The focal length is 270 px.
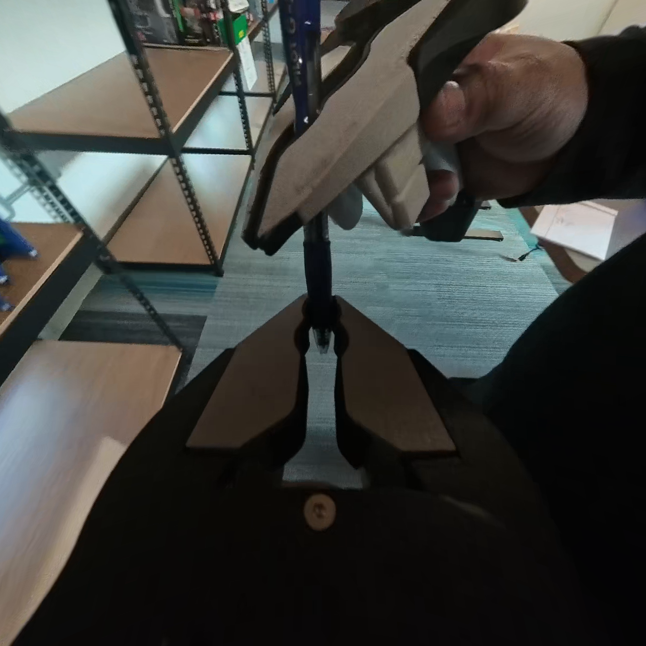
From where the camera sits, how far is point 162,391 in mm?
1003

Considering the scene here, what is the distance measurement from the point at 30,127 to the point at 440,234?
146.5 centimetres

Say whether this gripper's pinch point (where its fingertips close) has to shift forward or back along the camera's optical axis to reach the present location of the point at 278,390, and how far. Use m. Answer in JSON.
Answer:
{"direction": "back", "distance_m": 0.073}

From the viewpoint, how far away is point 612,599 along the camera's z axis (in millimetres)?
132

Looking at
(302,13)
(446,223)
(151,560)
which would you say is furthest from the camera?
(446,223)

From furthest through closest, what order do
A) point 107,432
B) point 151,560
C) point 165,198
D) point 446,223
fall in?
point 165,198, point 107,432, point 446,223, point 151,560

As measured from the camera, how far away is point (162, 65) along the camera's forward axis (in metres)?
1.424

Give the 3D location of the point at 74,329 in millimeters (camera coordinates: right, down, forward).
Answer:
(-1141, 29, 1244)

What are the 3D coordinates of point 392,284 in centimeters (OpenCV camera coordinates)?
(37.9, -20.9, 148.6)

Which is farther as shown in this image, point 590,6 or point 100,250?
point 590,6

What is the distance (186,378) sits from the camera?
3.714 feet

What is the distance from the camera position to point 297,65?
2.99 inches

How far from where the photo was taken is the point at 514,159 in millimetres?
146

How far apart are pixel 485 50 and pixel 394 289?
1.391m

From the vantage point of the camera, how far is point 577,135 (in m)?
0.137

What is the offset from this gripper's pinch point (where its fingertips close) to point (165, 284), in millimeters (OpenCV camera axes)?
(-826, -189, 1269)

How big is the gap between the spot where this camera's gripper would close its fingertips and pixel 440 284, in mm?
1506

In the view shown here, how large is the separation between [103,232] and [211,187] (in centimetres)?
71.2

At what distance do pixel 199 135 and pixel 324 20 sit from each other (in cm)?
339.6

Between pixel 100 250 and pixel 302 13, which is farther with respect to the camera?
pixel 100 250

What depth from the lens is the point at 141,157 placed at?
1.737 meters

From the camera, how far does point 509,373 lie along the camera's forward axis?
230mm

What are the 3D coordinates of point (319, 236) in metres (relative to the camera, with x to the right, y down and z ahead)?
(-0.001, -0.033, 0.105)

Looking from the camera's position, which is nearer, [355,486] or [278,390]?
[278,390]

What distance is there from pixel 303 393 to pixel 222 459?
0.027 meters

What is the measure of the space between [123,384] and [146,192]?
135.0 cm

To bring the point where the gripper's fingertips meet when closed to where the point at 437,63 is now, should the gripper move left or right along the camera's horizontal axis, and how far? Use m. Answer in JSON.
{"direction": "right", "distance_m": 0.033}
